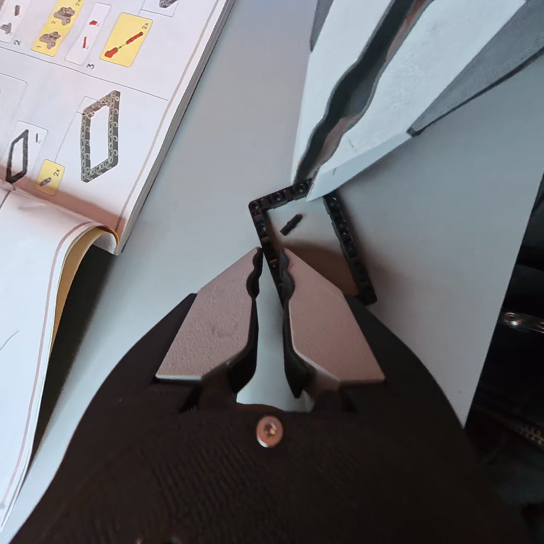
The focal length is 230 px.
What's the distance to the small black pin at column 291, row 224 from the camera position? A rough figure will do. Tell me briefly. The camera is 15 centimetres from the small black pin at column 291, row 224.
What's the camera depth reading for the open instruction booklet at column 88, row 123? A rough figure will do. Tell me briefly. I'd estimate 18 centimetres.
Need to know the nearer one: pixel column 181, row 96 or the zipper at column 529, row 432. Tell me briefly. I'd say the zipper at column 529, row 432.
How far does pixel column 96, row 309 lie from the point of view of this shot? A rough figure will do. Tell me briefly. Estimated at 17 centimetres.
